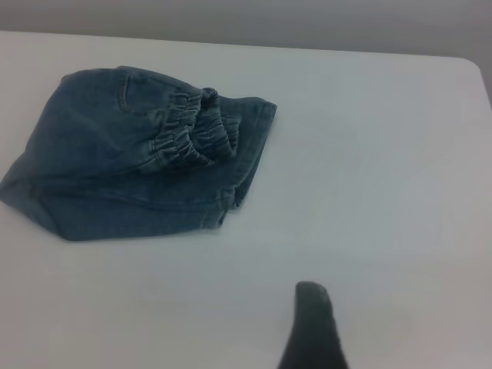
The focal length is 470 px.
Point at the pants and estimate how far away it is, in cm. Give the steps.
Position in the image: (115, 177)
Endpoints: (31, 135), (248, 190)
Apparent size = √((248 - 31)² + (190 - 135)²) = 224 px
Physical size ≈ 28.2 cm
Distance from the camera = focal length · physical size / apparent size = 470 · 28.2 / 224 = 59.2 cm
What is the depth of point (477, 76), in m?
0.70
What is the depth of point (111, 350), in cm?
44.4
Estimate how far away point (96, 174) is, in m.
0.56
